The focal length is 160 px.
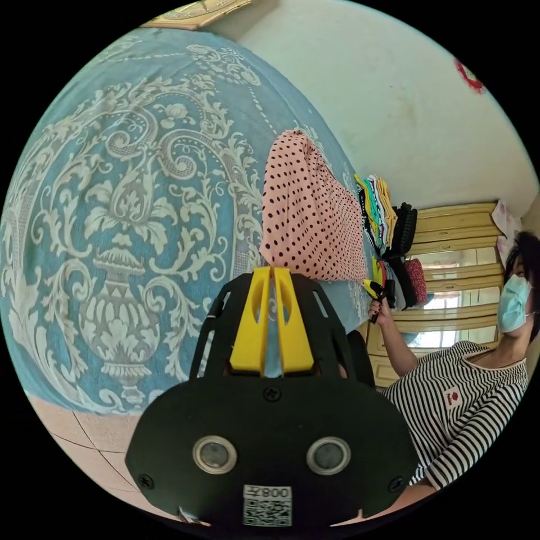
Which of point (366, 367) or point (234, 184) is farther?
point (366, 367)

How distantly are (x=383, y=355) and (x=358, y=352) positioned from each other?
1.636m

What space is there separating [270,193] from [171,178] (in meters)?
0.174

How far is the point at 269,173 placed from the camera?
0.277 m

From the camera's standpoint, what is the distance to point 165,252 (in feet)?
0.522

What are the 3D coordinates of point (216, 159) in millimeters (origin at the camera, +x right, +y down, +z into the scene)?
(-93, -193, 212)

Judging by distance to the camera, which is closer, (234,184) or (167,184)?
(167,184)

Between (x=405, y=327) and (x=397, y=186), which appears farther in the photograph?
(x=405, y=327)

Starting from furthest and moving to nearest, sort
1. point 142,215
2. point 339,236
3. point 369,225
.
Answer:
point 369,225
point 339,236
point 142,215

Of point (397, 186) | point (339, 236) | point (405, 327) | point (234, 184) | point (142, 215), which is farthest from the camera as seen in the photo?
point (405, 327)

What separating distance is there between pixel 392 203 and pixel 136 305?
222.7cm

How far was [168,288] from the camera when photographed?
16.0 cm

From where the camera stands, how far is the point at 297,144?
314 millimetres

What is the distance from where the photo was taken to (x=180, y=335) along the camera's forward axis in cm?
16.3

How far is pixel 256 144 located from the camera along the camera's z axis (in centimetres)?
28.4

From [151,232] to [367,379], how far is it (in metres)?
0.889

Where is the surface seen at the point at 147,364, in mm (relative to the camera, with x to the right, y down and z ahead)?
(-140, 101, 127)

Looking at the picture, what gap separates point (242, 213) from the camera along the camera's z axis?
0.823ft

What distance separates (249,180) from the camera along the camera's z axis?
267 mm

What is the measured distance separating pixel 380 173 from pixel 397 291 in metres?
1.189

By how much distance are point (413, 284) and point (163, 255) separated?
1.879 meters

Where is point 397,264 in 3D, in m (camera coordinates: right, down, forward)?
(1.313, -0.117, 1.343)

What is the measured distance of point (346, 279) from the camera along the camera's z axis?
561mm
